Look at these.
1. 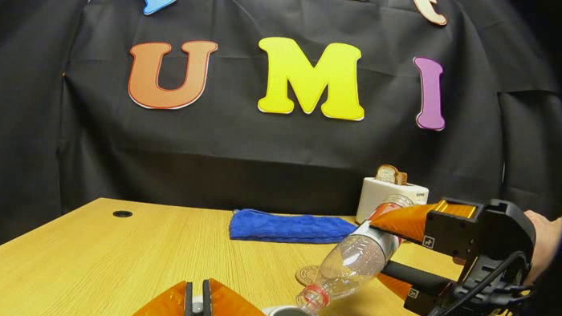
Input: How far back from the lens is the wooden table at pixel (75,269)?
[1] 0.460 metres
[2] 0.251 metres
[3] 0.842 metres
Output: [2] 0.251 metres
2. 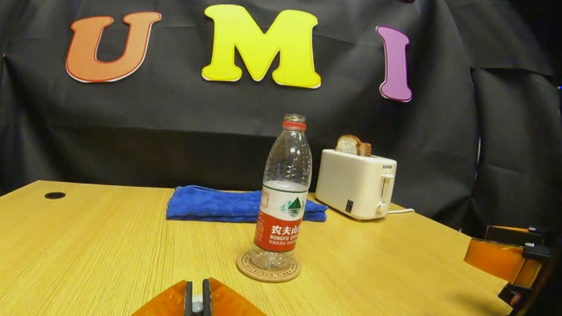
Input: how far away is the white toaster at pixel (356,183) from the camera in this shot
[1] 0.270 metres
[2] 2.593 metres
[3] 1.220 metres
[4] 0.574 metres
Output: [4] 0.574 metres
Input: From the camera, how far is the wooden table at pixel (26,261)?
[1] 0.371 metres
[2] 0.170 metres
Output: [2] 0.170 metres
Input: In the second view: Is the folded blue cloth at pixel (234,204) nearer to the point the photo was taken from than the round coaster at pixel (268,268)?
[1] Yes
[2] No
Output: [2] No
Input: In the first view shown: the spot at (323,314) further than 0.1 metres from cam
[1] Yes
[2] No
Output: [1] Yes
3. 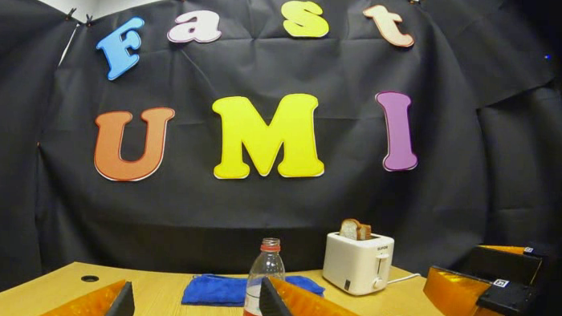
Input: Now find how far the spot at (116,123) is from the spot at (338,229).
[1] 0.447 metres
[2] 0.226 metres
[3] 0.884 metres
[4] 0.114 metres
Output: [3] 0.884 metres
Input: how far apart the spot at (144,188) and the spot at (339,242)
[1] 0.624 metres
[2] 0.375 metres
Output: [1] 0.624 metres
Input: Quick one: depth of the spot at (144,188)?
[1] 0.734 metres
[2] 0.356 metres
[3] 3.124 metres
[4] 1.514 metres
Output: [1] 0.734 metres
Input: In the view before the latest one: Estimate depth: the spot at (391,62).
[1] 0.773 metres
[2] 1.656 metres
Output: [1] 0.773 metres
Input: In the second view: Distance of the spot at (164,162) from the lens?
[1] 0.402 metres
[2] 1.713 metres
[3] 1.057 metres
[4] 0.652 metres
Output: [4] 0.652 metres
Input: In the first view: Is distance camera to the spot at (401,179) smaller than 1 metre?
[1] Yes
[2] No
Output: [1] Yes
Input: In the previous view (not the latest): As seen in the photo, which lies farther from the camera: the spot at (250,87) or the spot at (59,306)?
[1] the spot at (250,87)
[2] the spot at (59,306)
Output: [1] the spot at (250,87)
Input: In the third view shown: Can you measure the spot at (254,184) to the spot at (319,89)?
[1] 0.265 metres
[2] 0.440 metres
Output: [2] 0.440 metres
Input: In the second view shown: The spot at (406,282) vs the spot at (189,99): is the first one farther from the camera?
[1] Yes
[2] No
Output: [2] No
